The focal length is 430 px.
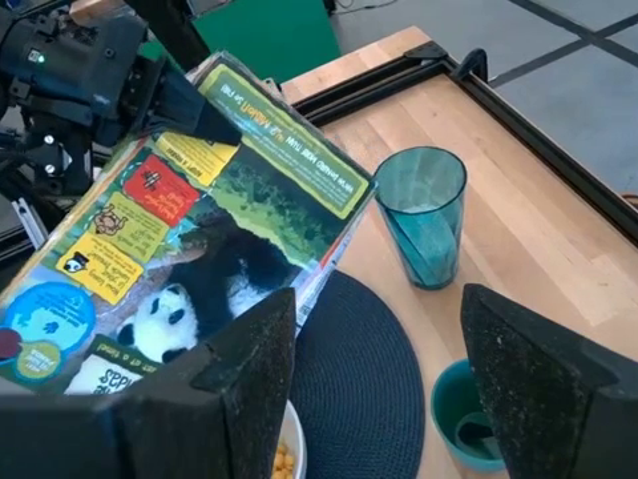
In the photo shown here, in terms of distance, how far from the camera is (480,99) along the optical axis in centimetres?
68.2

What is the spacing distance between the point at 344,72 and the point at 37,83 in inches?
25.97

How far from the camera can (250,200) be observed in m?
0.33

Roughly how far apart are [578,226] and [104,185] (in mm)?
500

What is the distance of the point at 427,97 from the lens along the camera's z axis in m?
0.73

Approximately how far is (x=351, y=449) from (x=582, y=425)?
407 millimetres

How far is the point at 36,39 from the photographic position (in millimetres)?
278

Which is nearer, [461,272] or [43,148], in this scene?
[43,148]

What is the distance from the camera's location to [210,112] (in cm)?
31.1

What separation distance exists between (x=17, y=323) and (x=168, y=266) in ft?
0.30

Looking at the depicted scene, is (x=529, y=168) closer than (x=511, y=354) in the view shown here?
No

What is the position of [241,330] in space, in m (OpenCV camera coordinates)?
(-0.014, 0.017, 0.081)

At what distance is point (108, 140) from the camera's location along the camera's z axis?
0.30 meters

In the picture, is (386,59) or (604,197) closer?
(604,197)

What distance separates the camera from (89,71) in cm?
23.6

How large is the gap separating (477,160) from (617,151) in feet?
4.47

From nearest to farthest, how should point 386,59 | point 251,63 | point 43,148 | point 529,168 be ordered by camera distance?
point 43,148
point 529,168
point 386,59
point 251,63

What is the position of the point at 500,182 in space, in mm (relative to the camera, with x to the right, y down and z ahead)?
(248, -77, 578)

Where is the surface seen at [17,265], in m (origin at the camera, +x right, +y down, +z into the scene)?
(-0.535, 0.046, 0.780)

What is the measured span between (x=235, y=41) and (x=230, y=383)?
2012mm

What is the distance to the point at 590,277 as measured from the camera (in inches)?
18.14

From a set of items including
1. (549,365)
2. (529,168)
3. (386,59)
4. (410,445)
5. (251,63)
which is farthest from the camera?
(251,63)

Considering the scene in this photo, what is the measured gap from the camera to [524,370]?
0.246ft
